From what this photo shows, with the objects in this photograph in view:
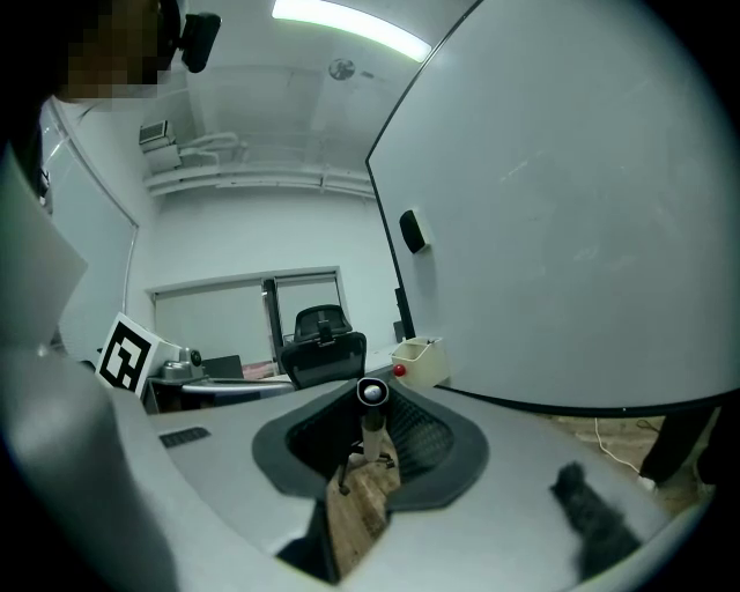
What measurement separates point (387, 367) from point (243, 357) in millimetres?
1522

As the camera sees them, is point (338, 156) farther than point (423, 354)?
Yes

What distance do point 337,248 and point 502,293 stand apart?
2048 mm

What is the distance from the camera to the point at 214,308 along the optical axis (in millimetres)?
1494

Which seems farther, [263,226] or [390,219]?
[263,226]

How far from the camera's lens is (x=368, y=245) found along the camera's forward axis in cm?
230.9

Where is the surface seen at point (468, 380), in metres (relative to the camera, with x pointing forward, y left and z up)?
(0.358, -0.226, -0.201)

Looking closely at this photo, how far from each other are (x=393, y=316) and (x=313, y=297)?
40.59 inches

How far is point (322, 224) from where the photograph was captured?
207.7 centimetres

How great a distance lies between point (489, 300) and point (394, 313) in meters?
1.99

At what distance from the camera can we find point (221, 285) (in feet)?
5.12

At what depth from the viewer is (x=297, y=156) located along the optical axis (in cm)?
194.3

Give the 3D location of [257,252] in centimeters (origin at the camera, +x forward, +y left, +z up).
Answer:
(169.8, 128.1, 47.7)

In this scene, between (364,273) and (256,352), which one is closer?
(256,352)

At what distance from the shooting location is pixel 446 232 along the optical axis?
367 mm

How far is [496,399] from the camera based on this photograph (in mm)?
292

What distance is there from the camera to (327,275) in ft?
6.95
